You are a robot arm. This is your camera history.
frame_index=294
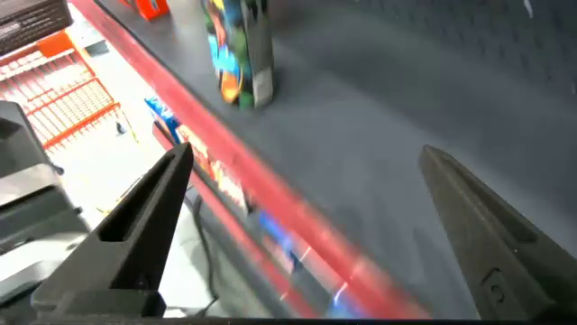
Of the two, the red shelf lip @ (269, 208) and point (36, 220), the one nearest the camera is the red shelf lip @ (269, 208).
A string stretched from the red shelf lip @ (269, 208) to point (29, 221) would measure 344mm.
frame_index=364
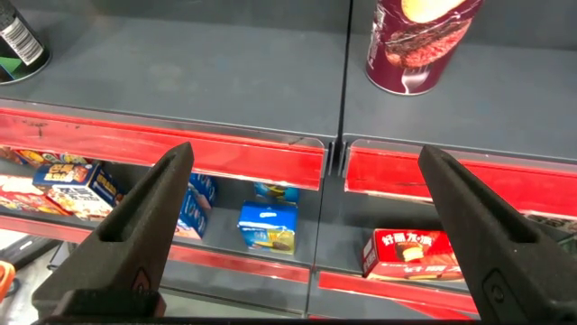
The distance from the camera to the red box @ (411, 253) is 496mm.
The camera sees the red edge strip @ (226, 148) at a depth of 256mm.
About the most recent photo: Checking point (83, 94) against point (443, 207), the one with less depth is point (443, 207).
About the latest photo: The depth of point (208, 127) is 254mm.
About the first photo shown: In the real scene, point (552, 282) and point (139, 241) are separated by 99mm, point to point.
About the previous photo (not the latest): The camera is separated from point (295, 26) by 462mm.
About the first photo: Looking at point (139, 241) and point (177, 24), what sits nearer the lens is point (139, 241).
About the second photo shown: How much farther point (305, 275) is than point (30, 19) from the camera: 267mm.
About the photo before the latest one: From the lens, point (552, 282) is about 65mm away.
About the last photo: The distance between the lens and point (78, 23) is 345mm.
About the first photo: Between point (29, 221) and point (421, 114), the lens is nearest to point (421, 114).
